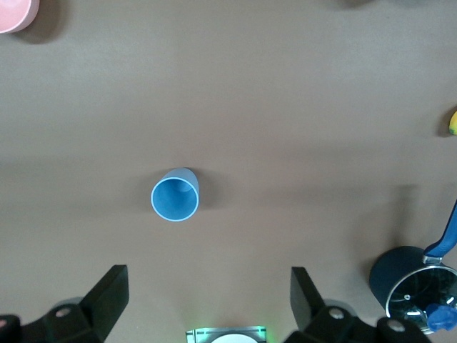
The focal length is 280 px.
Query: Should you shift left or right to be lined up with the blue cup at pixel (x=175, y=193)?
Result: left
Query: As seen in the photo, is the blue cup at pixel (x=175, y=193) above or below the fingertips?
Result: above
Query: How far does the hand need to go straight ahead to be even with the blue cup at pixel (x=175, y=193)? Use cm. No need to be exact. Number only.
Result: 38
